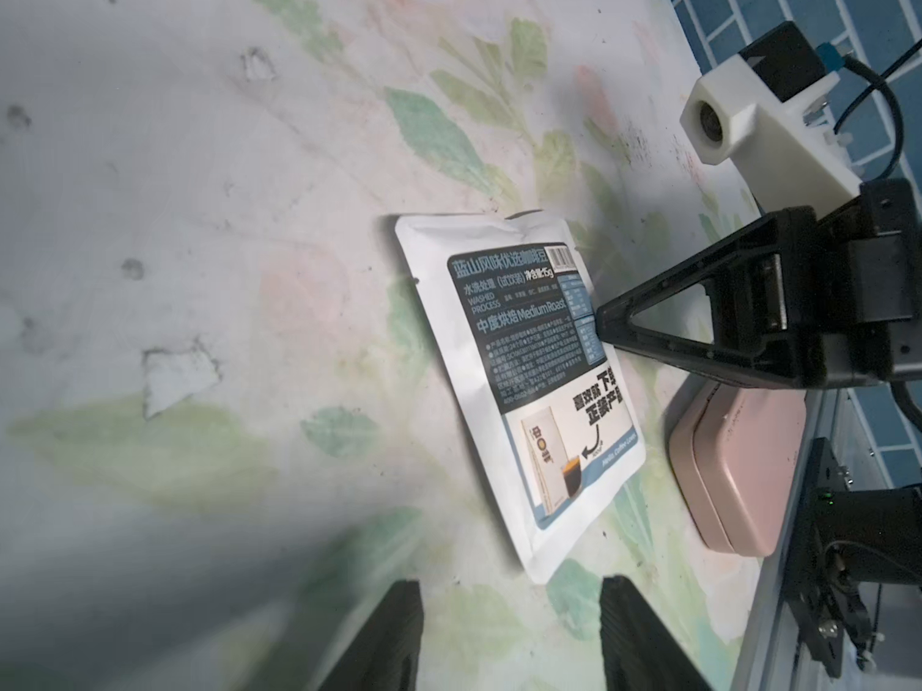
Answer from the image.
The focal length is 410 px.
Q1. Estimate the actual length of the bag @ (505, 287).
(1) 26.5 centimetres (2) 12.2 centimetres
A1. 2

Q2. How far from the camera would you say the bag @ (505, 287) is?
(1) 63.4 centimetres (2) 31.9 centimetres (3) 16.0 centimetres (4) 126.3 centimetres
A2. 3

